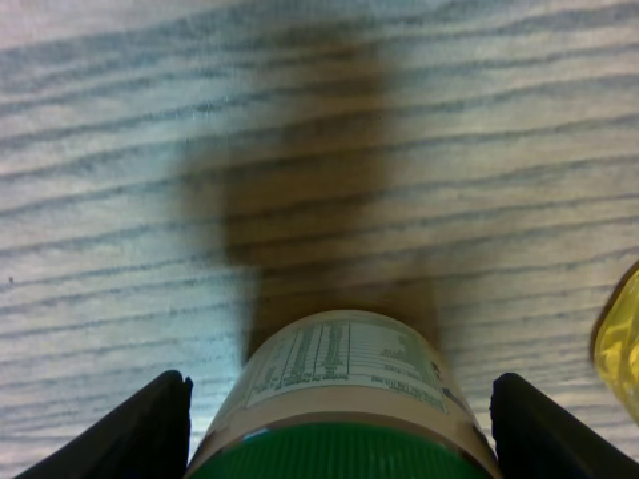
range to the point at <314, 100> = 10.5 centimeters
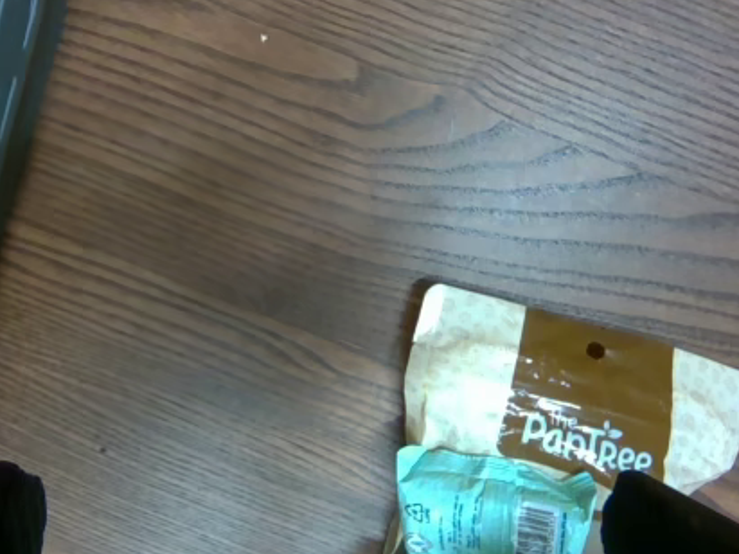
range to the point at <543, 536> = 23.5 centimeters
